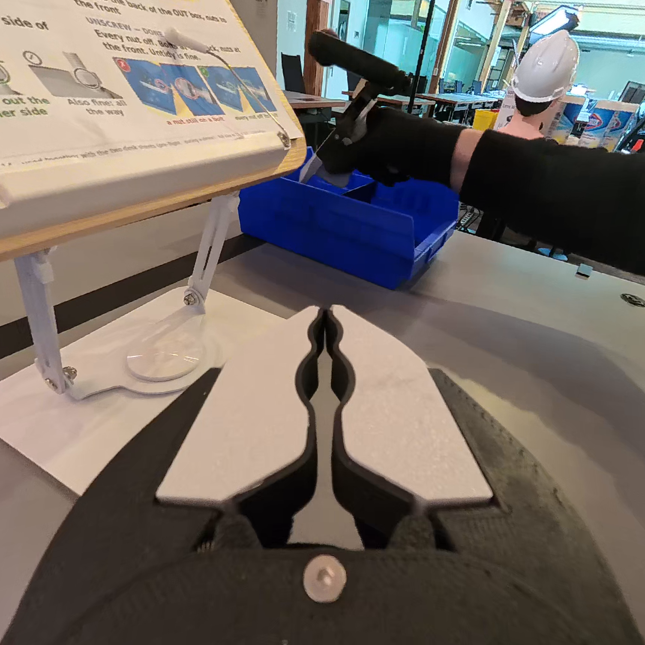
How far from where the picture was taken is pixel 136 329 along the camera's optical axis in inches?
13.25

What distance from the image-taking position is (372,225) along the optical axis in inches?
16.39

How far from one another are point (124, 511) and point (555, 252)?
10.404ft

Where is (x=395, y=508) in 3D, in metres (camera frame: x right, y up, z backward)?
(0.014, -0.036, -0.063)

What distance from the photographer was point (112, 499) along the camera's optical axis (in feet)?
0.202

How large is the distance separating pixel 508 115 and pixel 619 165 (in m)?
1.557

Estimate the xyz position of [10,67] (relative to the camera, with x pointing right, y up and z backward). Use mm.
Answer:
(-138, 111, -161)

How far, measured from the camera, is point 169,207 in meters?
0.202

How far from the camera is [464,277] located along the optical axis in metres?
0.511

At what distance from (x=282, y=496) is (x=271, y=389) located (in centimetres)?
2.7

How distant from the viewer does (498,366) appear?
13.81 inches

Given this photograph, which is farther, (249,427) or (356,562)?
(249,427)

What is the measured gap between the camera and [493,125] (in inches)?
73.12

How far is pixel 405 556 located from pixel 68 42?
0.263 m

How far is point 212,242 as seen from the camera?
31.4cm

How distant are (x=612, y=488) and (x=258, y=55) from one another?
442mm

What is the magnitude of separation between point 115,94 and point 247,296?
236mm

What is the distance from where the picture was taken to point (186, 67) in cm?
24.1

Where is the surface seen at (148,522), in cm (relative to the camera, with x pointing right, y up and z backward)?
(-3.0, -3.5, -5.8)
